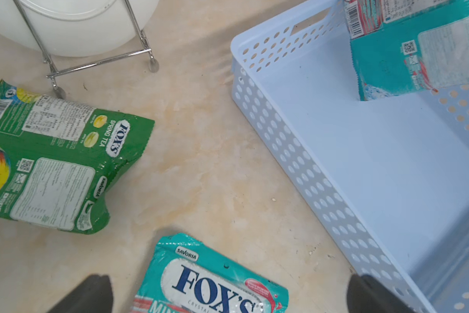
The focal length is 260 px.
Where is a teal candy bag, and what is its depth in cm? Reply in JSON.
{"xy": [206, 307], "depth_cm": 23.1}
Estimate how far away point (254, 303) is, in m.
0.237
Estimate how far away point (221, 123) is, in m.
0.313
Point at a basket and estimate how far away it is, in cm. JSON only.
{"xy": [437, 182], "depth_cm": 31.3}
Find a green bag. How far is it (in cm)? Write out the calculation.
Location: (40, 151)
Endpoints: (18, 220), (50, 97)
Size in pixels = √((50 - 18)² + (220 - 97)²) = 127 px
Actual size ≈ 12.1 cm
Distance from the camera = focal length × actual size / size in pixels = 260 × 12.1 / 127 = 24.8 cm
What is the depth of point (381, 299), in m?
0.076
